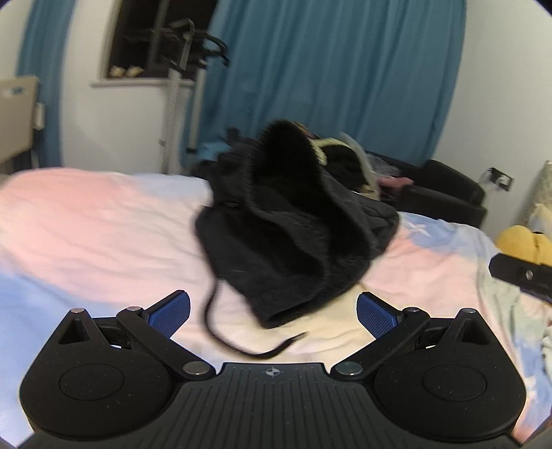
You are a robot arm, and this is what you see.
How far is pixel (x=84, y=248) from me, looking through this camera, in cm?
29.0 cm
Of the two, pixel (x=232, y=23) and pixel (x=63, y=140), which one is farther back?
Pixel (x=63, y=140)
Which of the two, pixel (x=144, y=104) or pixel (x=297, y=249), is further from the camera?
Pixel (x=144, y=104)
What's the range from the camera to pixel (x=400, y=103), in cm?
143.5 cm
